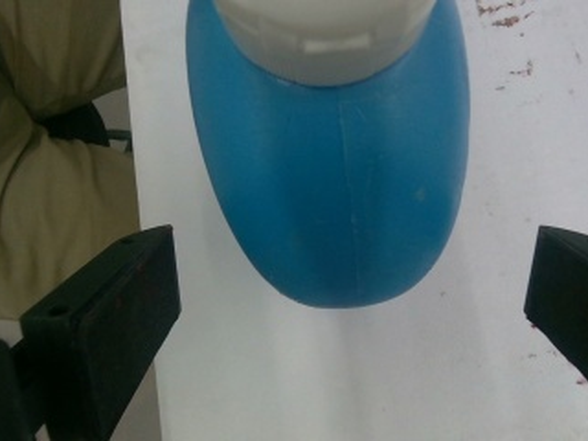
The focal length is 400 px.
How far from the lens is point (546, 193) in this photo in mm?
221

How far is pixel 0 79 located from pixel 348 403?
41.7cm

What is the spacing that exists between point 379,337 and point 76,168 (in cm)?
31.4

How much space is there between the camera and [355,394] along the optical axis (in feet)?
0.702

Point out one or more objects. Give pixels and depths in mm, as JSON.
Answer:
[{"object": "bottle", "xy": [339, 184], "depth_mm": 63}]

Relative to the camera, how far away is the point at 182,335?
0.228 metres

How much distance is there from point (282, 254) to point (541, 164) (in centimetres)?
21.4

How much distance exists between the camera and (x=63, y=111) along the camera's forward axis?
459 millimetres

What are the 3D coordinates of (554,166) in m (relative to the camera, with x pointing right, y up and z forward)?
(0.151, 0.031, 0.223)

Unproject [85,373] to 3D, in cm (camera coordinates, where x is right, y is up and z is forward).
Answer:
(-3.2, -2.4, 6.3)

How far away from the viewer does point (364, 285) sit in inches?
2.97

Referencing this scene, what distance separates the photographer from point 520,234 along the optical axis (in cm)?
21.9

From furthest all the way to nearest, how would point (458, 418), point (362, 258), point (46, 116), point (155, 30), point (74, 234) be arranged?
1. point (46, 116)
2. point (74, 234)
3. point (155, 30)
4. point (458, 418)
5. point (362, 258)

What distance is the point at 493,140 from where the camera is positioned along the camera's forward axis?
0.228 meters

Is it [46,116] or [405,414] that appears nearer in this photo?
[405,414]

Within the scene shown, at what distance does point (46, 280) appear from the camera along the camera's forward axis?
0.348 meters

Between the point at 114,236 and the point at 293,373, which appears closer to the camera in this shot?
the point at 293,373

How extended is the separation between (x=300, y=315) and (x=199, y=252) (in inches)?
2.69
